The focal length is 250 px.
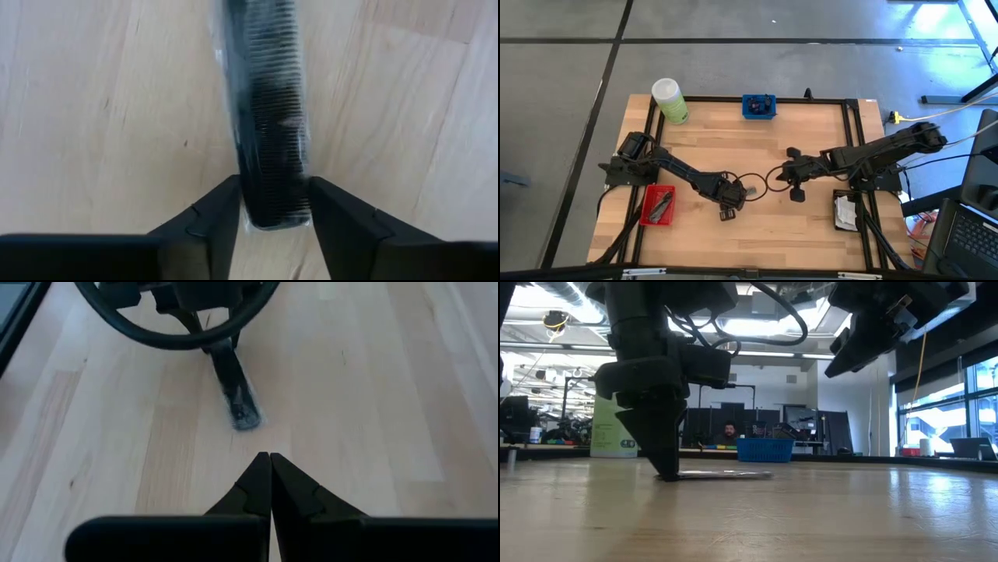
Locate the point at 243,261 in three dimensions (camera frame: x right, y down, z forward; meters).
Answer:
(-0.003, 0.047, 0.098)

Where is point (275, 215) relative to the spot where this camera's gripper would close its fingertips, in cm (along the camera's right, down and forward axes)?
(-0.1, 0.8, -1.6)

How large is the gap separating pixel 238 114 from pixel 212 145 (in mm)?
15

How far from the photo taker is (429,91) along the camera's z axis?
8.7cm

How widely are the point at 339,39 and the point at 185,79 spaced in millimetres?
56

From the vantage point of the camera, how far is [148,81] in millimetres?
93

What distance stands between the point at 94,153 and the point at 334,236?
0.093 m

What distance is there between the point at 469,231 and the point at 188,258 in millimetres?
104

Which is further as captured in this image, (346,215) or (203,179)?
(203,179)

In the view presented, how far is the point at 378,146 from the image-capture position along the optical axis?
0.090 metres

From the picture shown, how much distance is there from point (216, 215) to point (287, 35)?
63mm

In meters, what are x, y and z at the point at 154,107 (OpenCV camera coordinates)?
(-0.036, -0.013, 0.094)

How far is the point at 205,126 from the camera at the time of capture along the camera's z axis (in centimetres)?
9.3

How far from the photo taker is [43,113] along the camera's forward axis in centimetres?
9.7

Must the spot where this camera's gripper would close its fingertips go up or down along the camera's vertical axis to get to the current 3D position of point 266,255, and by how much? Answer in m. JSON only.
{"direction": "down", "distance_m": 0.025}

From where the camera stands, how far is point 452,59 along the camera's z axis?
0.280 ft

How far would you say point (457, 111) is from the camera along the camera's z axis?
0.287ft

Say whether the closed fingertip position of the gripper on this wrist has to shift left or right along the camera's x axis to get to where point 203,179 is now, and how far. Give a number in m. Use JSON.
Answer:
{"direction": "left", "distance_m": 0.029}

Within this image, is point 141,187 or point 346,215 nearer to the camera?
point 346,215

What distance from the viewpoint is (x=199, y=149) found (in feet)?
0.310

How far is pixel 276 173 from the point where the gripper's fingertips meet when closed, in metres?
0.020

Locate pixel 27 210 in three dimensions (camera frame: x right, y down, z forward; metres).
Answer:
(-0.091, 0.027, 0.102)

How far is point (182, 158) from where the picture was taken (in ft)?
0.313

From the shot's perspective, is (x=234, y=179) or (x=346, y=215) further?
(x=234, y=179)

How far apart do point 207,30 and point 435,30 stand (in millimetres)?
79
